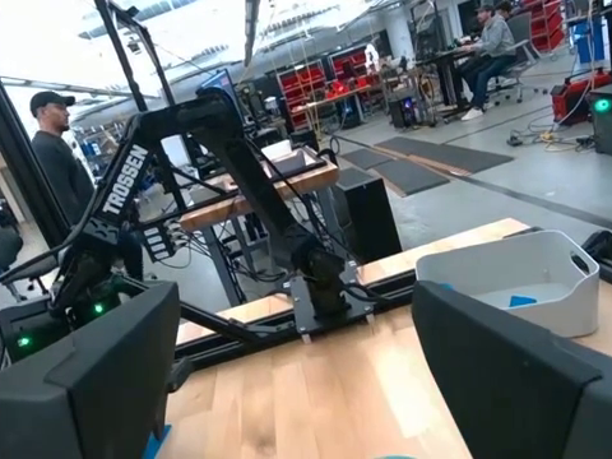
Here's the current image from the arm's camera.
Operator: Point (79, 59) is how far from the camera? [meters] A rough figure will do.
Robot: ~3.89 meters
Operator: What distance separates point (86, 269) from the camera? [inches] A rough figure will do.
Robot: ~19 inches
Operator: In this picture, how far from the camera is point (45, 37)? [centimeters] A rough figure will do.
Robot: ~365 centimeters
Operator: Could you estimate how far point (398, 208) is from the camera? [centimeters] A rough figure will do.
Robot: ~338 centimeters
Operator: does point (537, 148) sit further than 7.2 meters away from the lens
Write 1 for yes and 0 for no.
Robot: 0
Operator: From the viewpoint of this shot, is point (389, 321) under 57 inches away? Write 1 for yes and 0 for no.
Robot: 1
